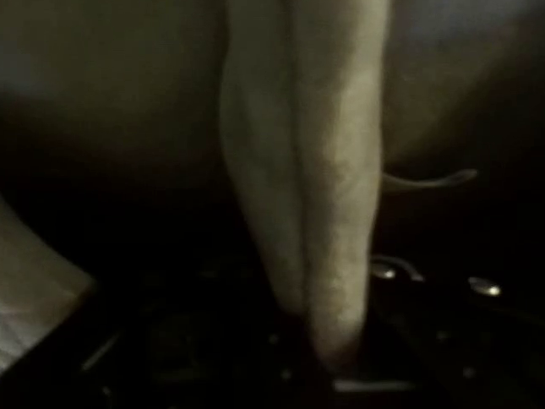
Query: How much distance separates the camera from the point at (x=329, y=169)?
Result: 4 inches.
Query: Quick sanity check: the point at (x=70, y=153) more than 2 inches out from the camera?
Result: Yes.
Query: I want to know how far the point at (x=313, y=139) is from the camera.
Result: 4 inches.
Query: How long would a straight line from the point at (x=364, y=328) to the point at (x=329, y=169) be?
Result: 1 inch.
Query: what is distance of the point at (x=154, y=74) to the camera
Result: 4 inches.
